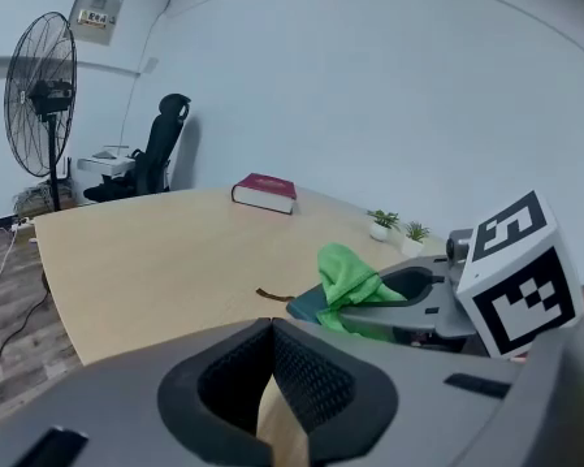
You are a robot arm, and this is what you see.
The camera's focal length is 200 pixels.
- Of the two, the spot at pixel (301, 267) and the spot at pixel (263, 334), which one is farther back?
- the spot at pixel (301, 267)
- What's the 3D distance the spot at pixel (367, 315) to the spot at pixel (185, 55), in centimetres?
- 202.4 cm
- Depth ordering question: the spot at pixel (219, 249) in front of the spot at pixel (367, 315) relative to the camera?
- no
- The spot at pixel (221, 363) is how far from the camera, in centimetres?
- 6.4 cm
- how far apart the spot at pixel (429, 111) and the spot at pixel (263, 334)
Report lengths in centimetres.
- 109.3 cm
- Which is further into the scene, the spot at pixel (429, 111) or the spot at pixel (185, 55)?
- the spot at pixel (185, 55)
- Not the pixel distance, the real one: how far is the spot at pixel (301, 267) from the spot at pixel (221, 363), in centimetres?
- 25.8 cm
